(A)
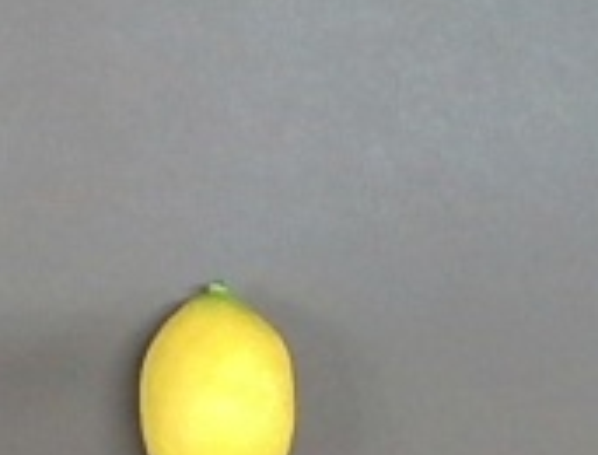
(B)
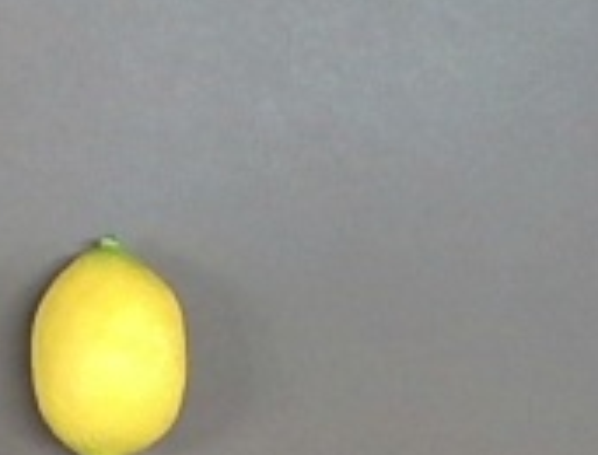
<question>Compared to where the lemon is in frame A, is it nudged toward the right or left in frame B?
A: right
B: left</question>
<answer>B</answer>
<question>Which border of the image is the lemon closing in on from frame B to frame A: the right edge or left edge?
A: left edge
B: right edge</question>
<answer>B</answer>
